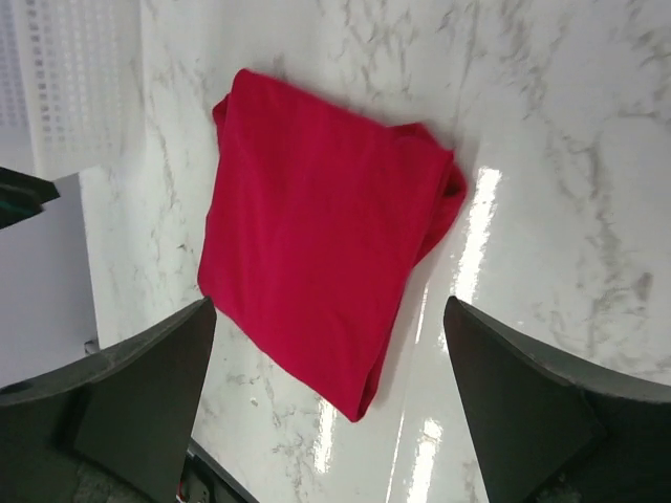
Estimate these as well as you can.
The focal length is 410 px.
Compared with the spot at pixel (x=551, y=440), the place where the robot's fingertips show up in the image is higher.
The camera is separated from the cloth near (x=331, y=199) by 11.0 in.
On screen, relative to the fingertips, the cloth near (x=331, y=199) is higher.
